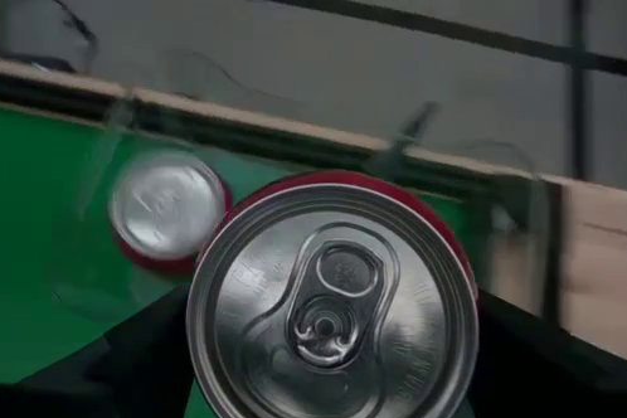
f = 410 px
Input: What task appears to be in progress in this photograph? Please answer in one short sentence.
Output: The gripper appears to be picking up or moving a drink can above a green surface.
Input: How far must the fingertips go to be at the red can located at <330, 314>? I need it in cm.
Output: about 2.6 cm
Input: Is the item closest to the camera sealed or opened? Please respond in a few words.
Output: Sealed, with its tab flat
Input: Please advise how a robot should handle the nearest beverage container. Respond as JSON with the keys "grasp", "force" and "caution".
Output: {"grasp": "around the cylindrical side wall", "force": "gentle but firm", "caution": "avoid denting the thin metal or catching the pull tab"}
